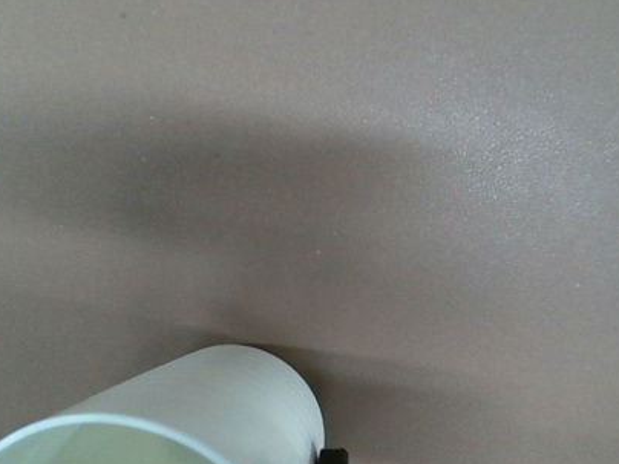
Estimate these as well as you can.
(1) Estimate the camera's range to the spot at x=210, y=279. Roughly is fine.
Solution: 19 cm
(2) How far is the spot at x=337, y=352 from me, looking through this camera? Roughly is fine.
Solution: 19 cm
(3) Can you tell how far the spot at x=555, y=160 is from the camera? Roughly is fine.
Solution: 17 cm
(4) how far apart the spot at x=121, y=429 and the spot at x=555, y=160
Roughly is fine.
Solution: 15 cm
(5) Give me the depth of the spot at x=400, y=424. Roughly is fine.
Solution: 19 cm
